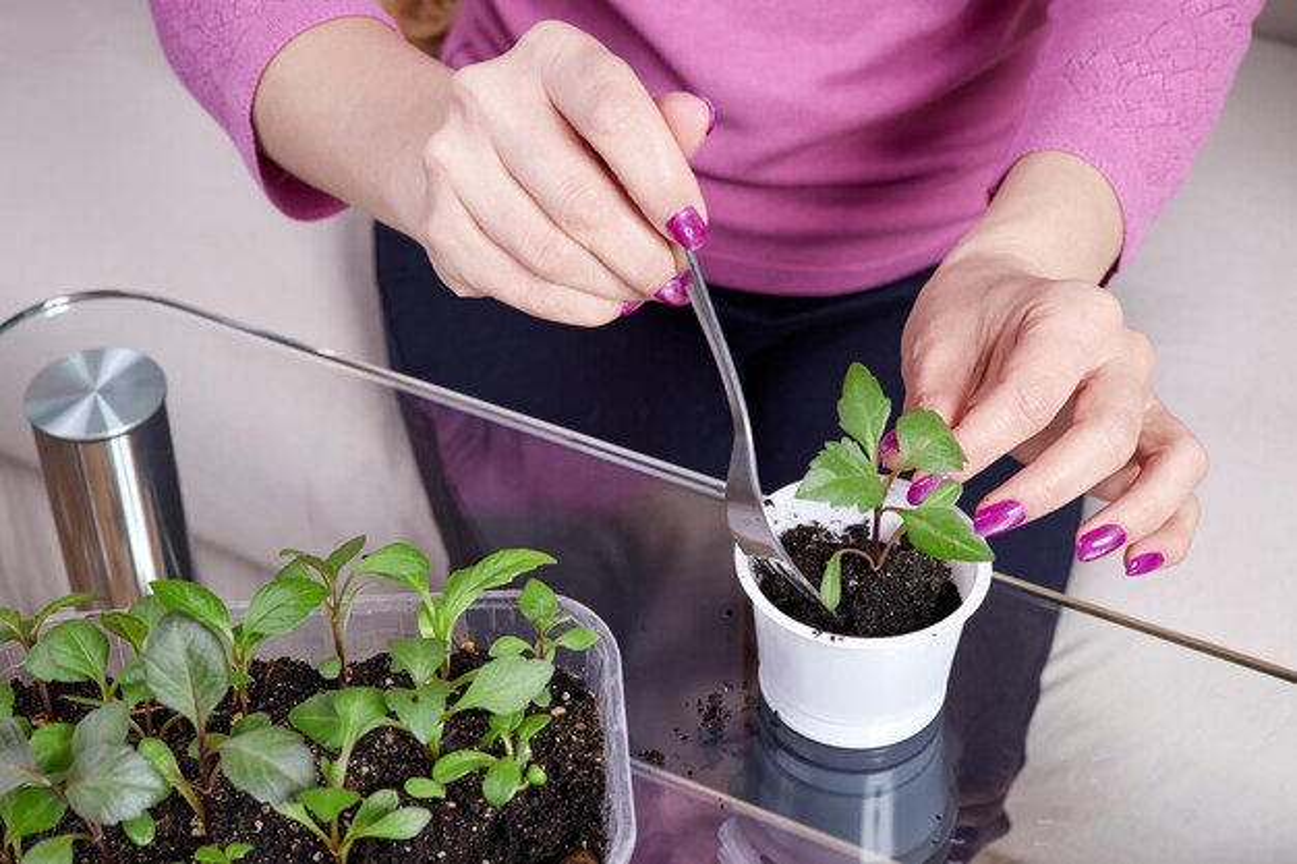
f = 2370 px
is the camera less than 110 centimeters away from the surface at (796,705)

yes

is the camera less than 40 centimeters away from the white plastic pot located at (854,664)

no

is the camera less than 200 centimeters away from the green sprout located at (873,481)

yes

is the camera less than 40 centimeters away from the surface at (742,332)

no

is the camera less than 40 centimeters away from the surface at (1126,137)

no

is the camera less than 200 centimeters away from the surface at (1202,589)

yes

